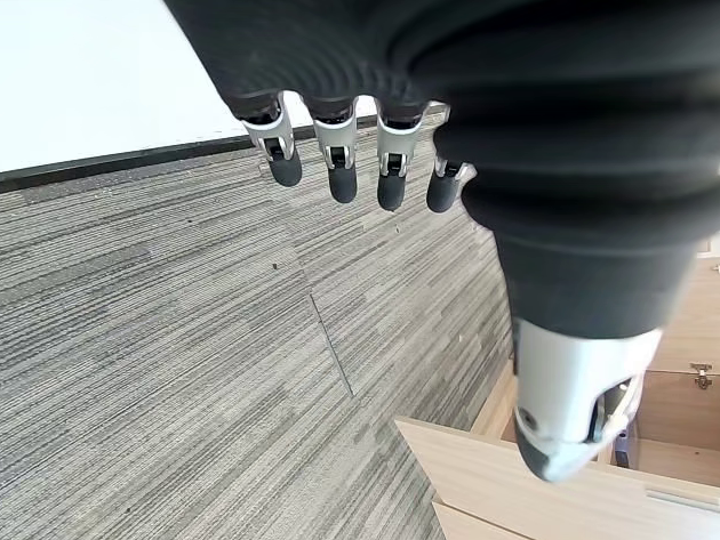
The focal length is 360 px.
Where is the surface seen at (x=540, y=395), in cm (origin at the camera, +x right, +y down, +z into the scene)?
(3.7, 2.6, 7.1)

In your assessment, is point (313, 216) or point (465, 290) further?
point (465, 290)

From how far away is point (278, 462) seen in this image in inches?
28.69

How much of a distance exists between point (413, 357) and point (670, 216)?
3.703 feet

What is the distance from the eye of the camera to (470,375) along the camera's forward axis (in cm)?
141.1

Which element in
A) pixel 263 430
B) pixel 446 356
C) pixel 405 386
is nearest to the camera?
pixel 263 430

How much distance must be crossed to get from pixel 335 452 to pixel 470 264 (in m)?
0.97

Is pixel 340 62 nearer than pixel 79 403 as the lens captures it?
Yes

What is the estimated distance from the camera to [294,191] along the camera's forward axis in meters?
0.85

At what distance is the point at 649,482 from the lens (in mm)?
584

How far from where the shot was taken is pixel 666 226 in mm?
50

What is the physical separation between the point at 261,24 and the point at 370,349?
3.133ft

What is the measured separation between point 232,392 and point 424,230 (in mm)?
845

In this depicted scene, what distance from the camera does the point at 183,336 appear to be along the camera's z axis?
62.5 cm

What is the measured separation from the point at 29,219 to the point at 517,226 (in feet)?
2.13

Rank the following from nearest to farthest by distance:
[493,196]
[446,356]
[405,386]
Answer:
1. [493,196]
2. [405,386]
3. [446,356]

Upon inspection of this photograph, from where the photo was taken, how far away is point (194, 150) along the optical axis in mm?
668

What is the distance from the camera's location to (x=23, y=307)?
1.571 ft

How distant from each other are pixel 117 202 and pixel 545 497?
1014 millimetres

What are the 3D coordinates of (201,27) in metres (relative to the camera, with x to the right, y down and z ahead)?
(-0.029, -0.044, 0.069)

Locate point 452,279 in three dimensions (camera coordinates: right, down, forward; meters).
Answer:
(0.360, 0.036, 1.386)

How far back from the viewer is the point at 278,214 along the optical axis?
2.637 ft
